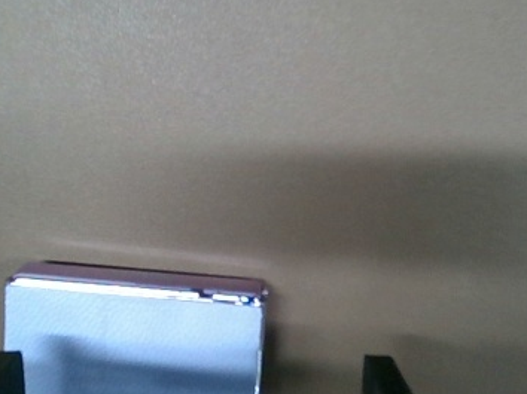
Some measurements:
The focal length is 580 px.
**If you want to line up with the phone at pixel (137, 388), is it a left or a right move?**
left

